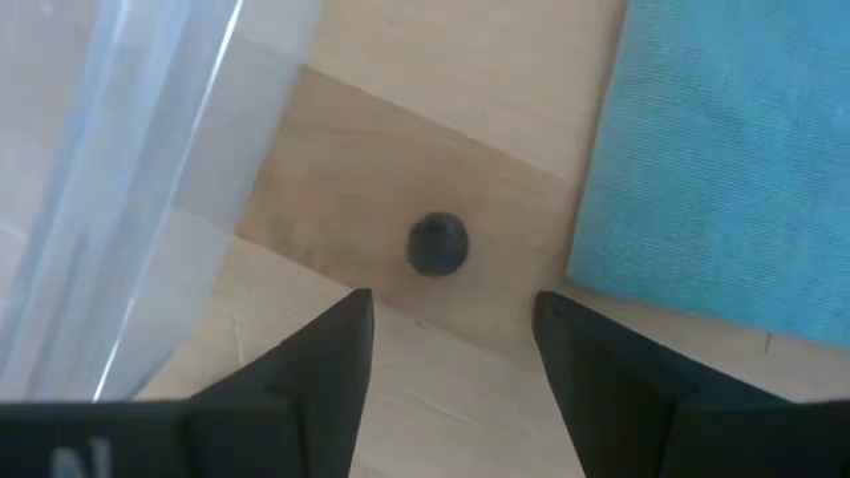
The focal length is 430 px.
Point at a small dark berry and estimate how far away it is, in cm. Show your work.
Pixel: (437, 246)
Endpoints: (437, 211), (437, 276)
Apparent size = 276 - 211 = 65 px
Physical size ≈ 1.6 cm
Depth = focal length × physical size / apparent size = 430 × 1.6 / 65 = 10.6 cm
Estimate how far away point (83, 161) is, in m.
0.108
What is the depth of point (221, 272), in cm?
11.0
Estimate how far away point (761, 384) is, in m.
0.100
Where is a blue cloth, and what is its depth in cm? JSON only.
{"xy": [724, 148], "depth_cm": 9.2}
